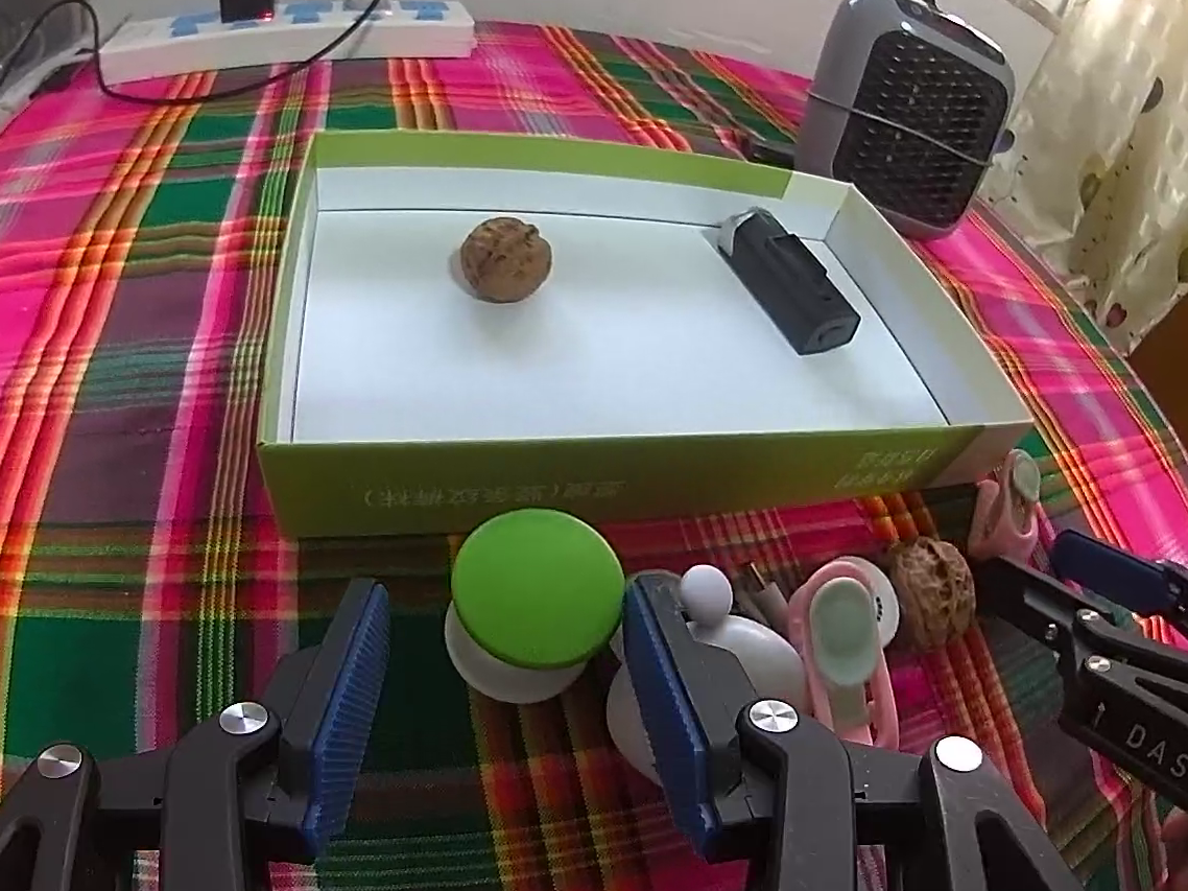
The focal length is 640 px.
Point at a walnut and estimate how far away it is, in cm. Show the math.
Location: (502, 258)
Edges: (471, 287), (538, 232)
Size in the image = √((538 − 471)² + (287 − 232)²) = 87 px
Physical size ≈ 2.8 cm
Depth = focal length × physical size / size in the image = 640 × 2.8 / 87 = 20.6 cm
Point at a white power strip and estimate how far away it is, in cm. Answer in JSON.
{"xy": [166, 46], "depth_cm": 31.5}
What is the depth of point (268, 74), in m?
0.34
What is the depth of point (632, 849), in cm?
11.2
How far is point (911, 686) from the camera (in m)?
0.14
